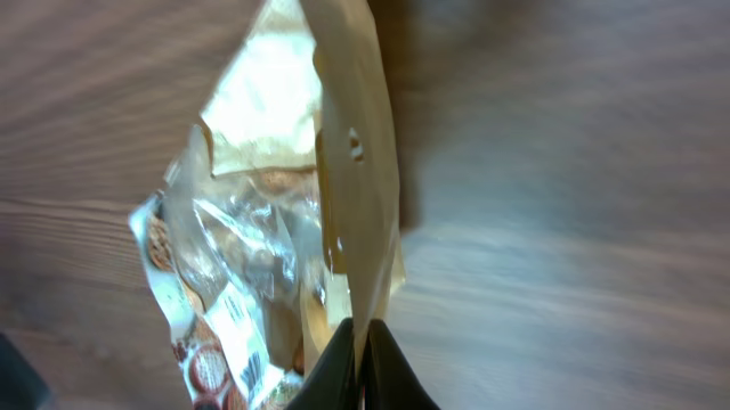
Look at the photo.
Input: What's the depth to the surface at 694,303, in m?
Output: About 0.144 m.
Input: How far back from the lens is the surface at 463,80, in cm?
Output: Somewhere near 12.8 cm.
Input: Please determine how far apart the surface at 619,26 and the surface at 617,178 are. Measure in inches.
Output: It's about 2.0 in.
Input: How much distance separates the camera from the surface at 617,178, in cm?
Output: I'd say 12.9 cm.
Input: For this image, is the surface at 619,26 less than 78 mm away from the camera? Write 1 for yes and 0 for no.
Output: 0
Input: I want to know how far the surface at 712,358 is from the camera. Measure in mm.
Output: Around 153 mm.
